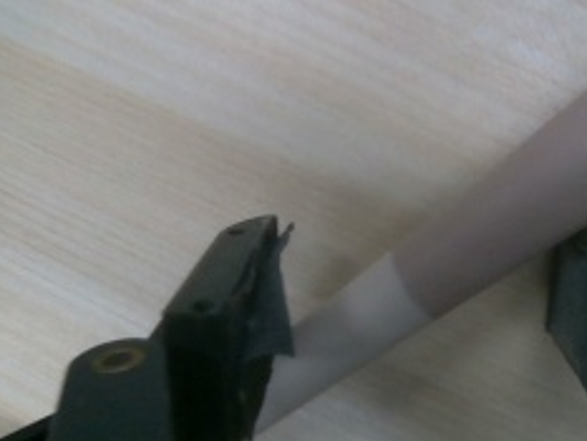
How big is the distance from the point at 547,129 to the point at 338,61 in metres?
0.045

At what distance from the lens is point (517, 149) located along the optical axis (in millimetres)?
99

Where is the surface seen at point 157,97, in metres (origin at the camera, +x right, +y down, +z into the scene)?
(-0.030, -0.028, 0.129)

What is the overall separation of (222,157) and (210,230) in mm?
17

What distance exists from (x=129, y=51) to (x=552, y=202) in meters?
0.097

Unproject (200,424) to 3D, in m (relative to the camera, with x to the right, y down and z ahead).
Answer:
(-0.012, 0.026, 0.071)

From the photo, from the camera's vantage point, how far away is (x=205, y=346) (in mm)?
69

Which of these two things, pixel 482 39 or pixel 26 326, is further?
pixel 26 326

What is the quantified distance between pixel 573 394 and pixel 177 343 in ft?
0.285

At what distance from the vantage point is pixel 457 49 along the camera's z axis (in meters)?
0.108

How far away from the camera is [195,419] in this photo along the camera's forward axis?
0.234 feet

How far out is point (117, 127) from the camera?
0.133m

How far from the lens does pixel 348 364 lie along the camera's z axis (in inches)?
3.94

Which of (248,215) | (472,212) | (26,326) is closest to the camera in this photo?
(472,212)

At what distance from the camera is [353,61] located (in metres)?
0.114

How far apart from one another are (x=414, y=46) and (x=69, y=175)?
8.6 cm

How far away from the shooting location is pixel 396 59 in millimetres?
112

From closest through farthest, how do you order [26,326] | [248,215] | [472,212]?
[472,212] < [248,215] < [26,326]

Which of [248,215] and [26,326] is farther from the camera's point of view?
[26,326]

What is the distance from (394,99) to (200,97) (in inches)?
1.71

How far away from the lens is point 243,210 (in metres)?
0.126

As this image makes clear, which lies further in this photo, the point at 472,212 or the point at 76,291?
the point at 76,291

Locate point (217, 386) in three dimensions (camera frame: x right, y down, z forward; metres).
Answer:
(-0.009, 0.021, 0.069)
